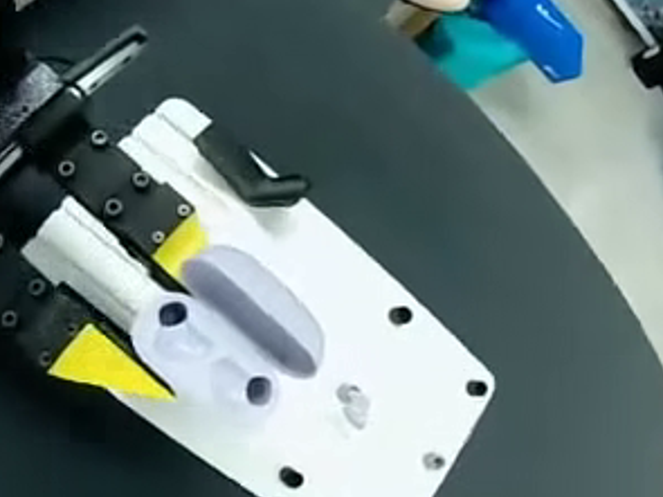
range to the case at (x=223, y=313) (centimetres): 13
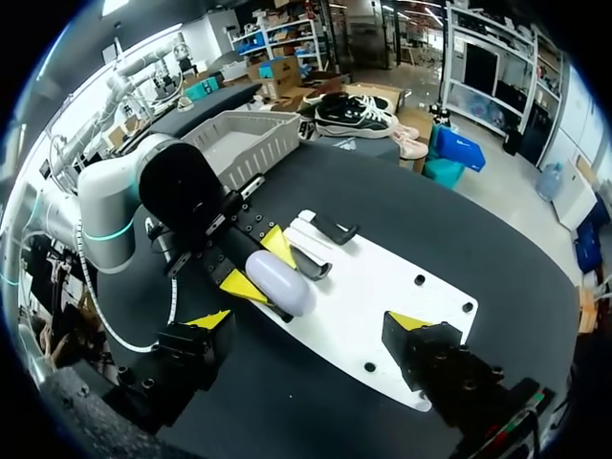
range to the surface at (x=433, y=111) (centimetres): 109
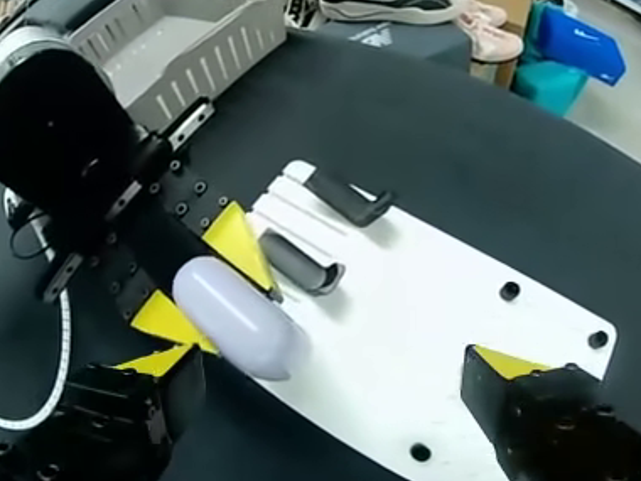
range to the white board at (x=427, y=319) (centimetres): 22
